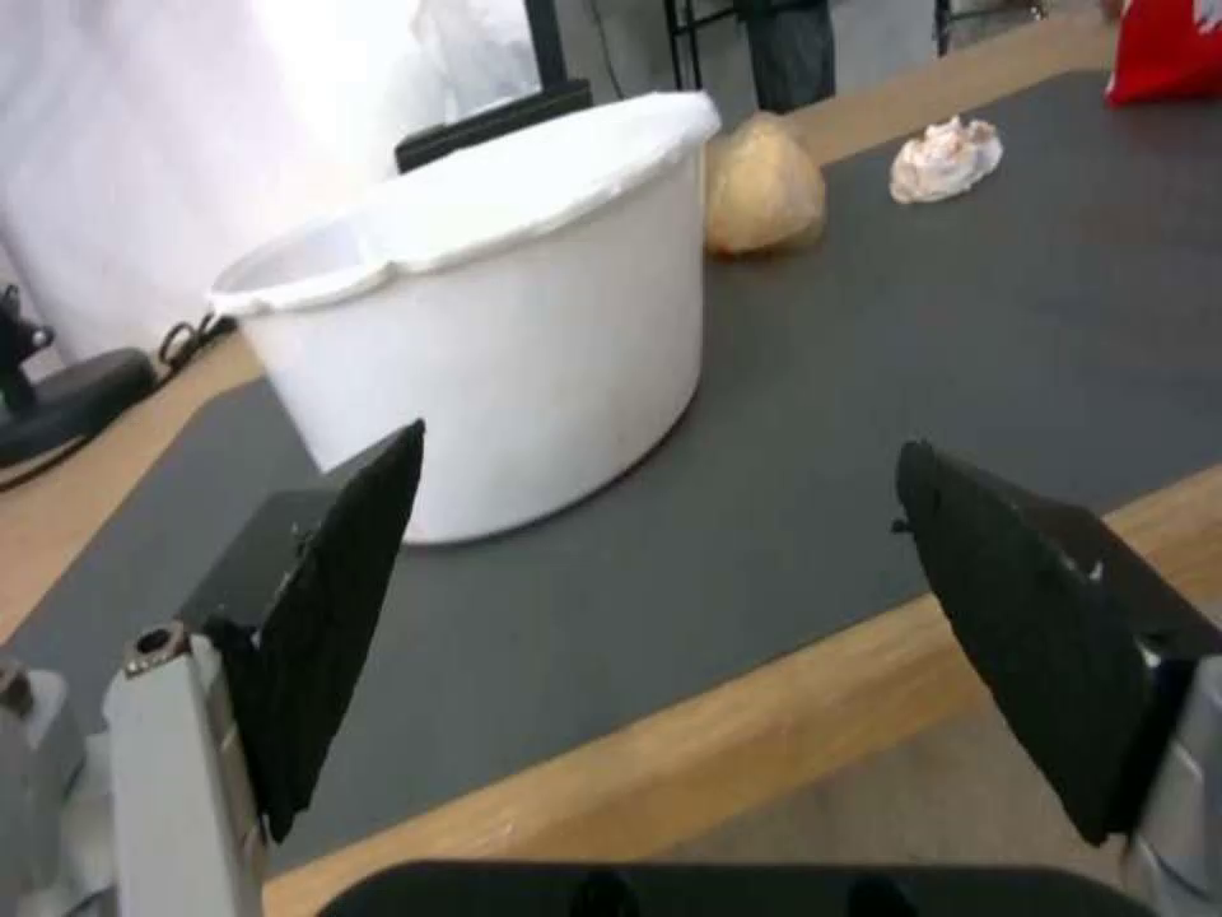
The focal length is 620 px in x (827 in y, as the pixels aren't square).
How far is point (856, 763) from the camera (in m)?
0.170
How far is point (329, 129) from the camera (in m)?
0.691
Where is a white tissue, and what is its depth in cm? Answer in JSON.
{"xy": [940, 163], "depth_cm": 38.2}
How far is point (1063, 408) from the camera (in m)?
0.213
